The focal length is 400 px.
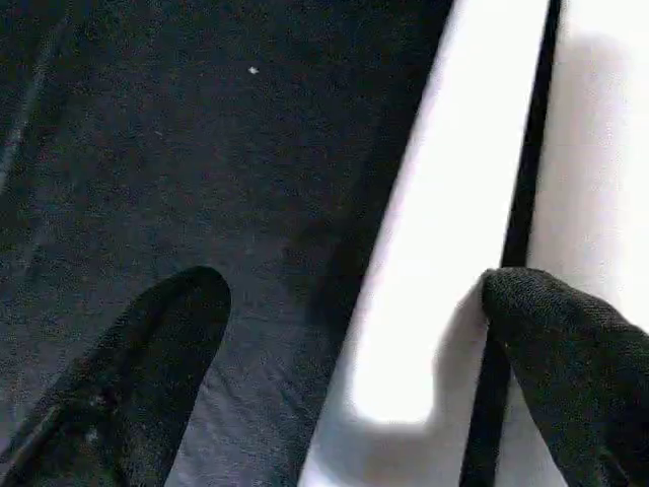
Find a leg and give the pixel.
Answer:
[447, 203]

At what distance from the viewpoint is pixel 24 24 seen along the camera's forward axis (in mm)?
181
